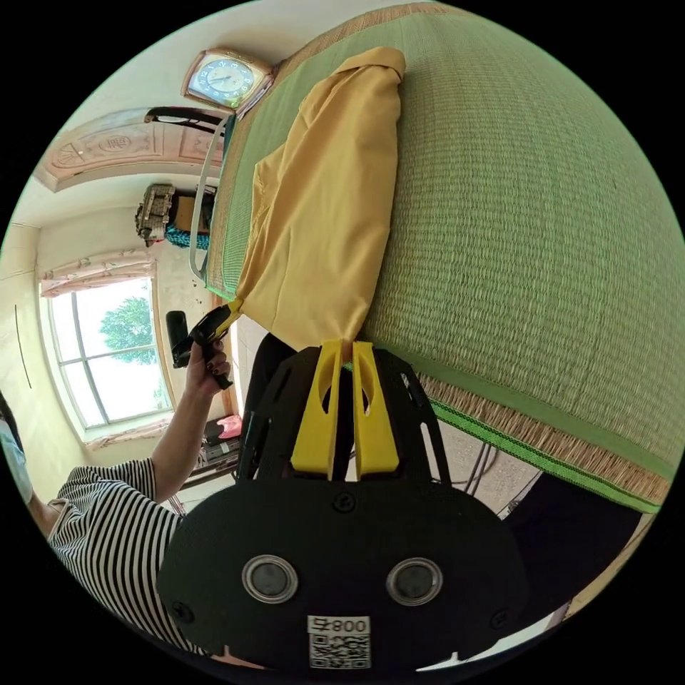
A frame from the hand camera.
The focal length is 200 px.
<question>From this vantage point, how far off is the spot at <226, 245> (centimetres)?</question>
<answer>49.0 cm</answer>
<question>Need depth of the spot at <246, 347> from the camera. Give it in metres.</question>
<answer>2.093 m</answer>
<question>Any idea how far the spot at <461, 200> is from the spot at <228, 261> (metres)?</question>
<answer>0.565 m</answer>
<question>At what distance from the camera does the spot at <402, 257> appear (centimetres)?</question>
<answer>14.6 cm</answer>
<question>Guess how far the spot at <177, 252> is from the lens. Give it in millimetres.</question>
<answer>1967 mm</answer>
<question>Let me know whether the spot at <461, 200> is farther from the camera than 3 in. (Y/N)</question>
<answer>Y</answer>
